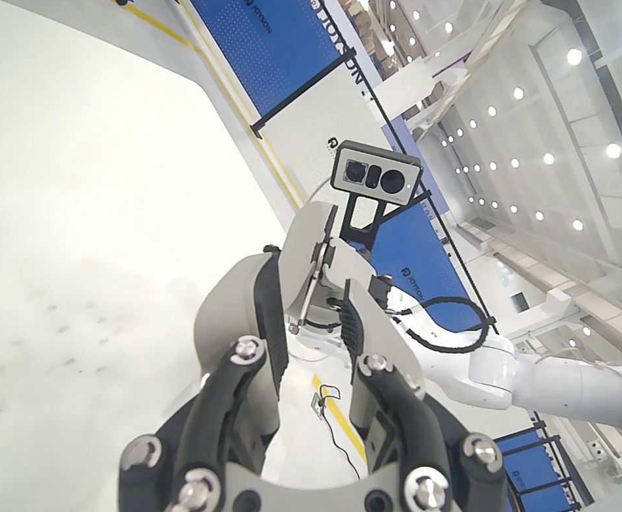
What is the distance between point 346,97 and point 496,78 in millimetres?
5620

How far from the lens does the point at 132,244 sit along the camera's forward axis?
321 millimetres

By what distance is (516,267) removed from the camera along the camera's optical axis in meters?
6.67

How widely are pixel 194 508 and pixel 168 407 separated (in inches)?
9.98

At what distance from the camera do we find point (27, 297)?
21.3 centimetres

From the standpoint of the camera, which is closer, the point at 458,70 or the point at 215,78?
the point at 215,78

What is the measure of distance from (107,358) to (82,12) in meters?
2.19

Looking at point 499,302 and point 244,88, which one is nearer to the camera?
point 244,88

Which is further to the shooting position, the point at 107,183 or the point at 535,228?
the point at 535,228

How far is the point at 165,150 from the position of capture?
454 mm

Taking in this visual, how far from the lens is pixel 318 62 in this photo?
290.9cm

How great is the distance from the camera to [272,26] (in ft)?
9.51

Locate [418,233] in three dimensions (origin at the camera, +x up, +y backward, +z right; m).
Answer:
(0.228, -3.117, 1.073)

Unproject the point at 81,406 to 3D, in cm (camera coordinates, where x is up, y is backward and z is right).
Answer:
(-10.5, -20.7, -16.2)

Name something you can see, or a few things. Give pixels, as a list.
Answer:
- thin metal strip (309, 299)

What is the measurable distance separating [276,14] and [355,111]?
1066 mm

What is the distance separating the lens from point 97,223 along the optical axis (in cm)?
29.7

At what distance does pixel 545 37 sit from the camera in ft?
17.19
